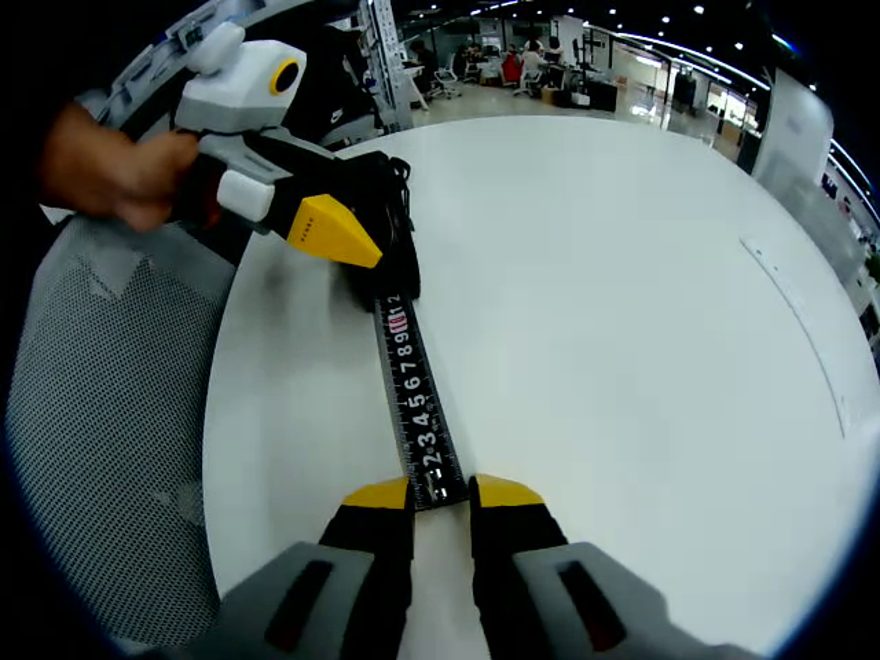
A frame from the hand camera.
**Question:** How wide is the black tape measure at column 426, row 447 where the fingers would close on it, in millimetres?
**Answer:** 23

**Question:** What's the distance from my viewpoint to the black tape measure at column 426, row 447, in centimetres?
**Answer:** 12.3

